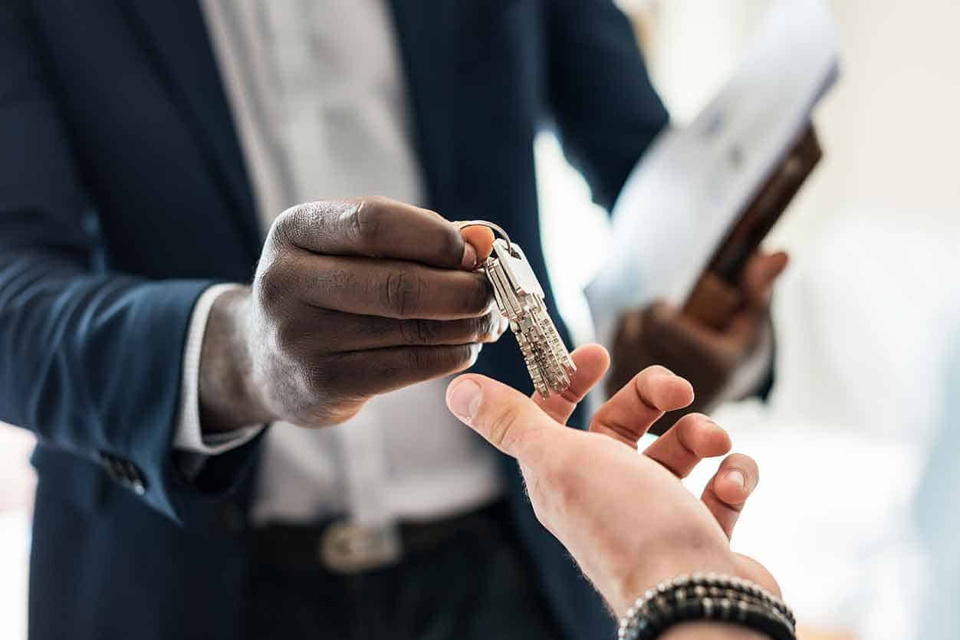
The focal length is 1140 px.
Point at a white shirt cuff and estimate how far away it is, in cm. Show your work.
Position in the image: (192, 388)
Edge pixels: (202, 294), (204, 453)
Apparent size = √((204 − 202)² + (453 − 294)²) = 159 px
Physical size ≈ 7.0 cm
Depth = focal length × physical size ÷ apparent size = 1140 × 7.0 ÷ 159 = 50.2 cm
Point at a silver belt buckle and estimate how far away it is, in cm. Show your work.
Position in the image: (359, 547)
Edge pixels: (320, 549), (402, 546)
Apparent size = √((402 − 320)² + (549 − 546)²) = 82 px
Physical size ≈ 4.8 cm
Depth = focal length × physical size ÷ apparent size = 1140 × 4.8 ÷ 82 = 66.7 cm
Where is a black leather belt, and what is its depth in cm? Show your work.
Position in the image: (367, 541)
Edge pixels: (254, 555), (505, 525)
Apparent size = √((505 − 254)² + (555 − 525)²) = 253 px
Physical size ≈ 14.7 cm
Depth = focal length × physical size ÷ apparent size = 1140 × 14.7 ÷ 253 = 66.2 cm
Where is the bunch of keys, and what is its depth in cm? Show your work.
Position in the image: (528, 315)
Edge pixels: (484, 221), (560, 391)
Apparent size = √((560 − 484)² + (391 − 221)²) = 186 px
Physical size ≈ 7.0 cm
Depth = focal length × physical size ÷ apparent size = 1140 × 7.0 ÷ 186 = 42.9 cm
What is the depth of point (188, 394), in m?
0.50
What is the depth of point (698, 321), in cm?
63.3
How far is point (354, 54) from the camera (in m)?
0.64
